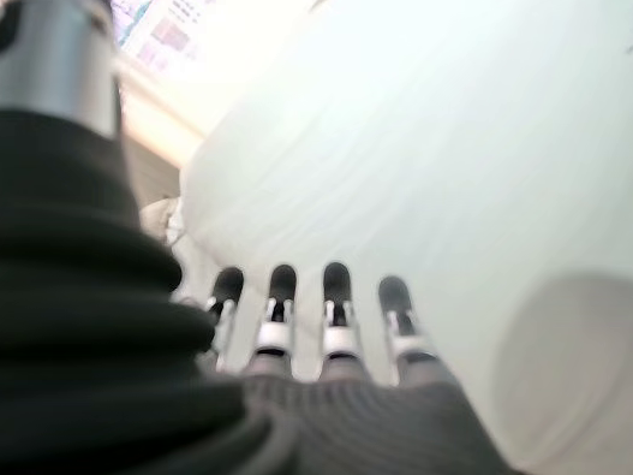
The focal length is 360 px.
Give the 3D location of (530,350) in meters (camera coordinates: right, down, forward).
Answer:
(0.172, 0.091, 0.302)

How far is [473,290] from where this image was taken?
33.2 centimetres

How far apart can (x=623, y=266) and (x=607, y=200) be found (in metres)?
0.053

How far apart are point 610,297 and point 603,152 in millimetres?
119

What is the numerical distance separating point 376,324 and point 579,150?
0.233 m

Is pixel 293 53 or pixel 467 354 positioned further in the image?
pixel 293 53

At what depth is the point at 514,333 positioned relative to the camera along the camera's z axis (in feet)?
1.013

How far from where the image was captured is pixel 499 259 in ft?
1.079

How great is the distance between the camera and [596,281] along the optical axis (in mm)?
294

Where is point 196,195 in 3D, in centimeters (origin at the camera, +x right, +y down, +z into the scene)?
(-29.0, -10.1, 84.3)

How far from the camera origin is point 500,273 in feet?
1.066

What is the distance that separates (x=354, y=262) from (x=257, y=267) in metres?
0.190

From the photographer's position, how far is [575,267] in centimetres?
30.1

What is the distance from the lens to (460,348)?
0.325m

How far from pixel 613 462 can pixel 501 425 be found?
0.255ft

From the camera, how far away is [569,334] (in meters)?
0.294

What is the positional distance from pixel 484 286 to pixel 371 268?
4.46 inches

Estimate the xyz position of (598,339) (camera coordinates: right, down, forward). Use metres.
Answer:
(0.213, 0.078, 0.286)

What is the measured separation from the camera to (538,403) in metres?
0.295
